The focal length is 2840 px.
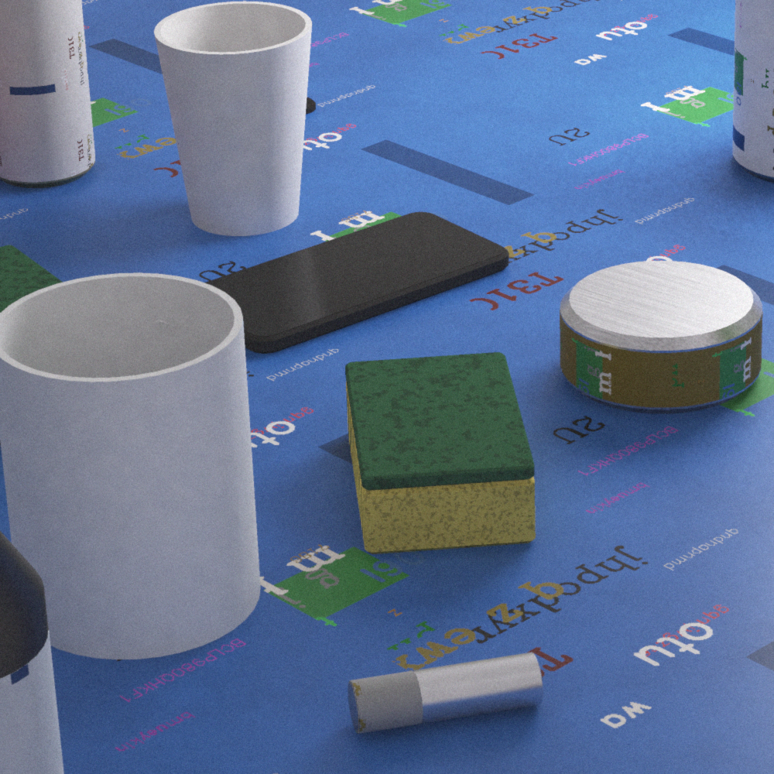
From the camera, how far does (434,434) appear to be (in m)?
1.092

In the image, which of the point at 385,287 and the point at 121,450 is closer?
the point at 121,450

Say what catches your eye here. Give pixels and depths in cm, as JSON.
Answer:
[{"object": "battery", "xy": [445, 692], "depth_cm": 96.5}, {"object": "cup", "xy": [238, 111], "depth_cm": 132.0}]

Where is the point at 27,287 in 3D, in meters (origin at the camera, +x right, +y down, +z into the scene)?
(-0.154, -0.043, 1.218)

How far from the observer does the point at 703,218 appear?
135.5cm

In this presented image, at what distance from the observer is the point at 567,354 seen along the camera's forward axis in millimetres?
1190

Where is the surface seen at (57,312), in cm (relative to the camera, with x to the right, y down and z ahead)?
(-12.1, -2.7, 104.4)

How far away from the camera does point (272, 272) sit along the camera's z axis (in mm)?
1297

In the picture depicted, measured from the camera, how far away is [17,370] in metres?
0.981

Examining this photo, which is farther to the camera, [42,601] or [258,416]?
[258,416]

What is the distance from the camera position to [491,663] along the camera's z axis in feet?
3.192

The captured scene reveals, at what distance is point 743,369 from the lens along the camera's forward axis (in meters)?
1.177

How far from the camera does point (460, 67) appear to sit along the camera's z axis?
61.12 inches

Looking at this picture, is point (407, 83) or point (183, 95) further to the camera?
point (407, 83)

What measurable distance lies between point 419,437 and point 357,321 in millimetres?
181

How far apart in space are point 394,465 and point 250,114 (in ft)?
0.995

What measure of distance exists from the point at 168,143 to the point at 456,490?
0.454 metres

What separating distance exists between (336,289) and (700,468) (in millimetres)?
222
